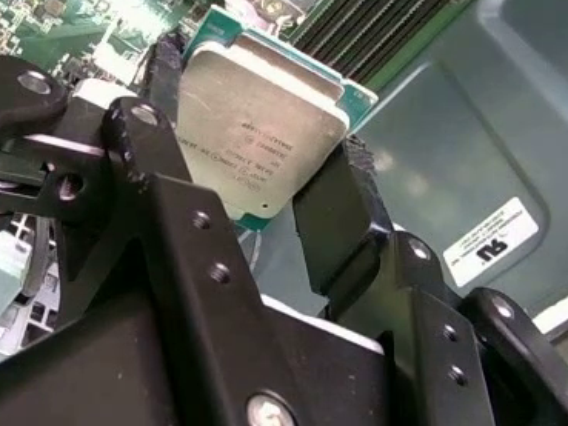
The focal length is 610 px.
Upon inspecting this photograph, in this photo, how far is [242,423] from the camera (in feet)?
0.20

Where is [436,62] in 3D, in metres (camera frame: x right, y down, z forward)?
(0.065, -0.065, 0.265)

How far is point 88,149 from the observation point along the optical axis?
102 millimetres

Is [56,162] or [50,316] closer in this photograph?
[56,162]

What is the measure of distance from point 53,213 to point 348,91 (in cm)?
8.0

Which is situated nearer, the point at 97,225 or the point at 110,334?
the point at 110,334

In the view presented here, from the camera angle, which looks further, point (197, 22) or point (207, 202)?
point (197, 22)

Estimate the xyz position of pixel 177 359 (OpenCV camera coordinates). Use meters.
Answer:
(-0.012, 0.017, 0.071)

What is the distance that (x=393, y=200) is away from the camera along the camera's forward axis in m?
0.24

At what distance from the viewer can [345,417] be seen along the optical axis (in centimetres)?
8.2

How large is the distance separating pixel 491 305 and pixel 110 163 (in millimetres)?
75

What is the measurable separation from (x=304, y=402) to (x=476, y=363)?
3.9cm

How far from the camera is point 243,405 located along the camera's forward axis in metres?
0.06

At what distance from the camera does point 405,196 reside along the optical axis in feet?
0.78

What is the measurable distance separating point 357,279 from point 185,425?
0.07 meters

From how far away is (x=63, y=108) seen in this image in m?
0.10

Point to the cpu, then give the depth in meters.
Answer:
[260,133], 0.146 meters

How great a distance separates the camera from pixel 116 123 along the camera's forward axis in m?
0.10
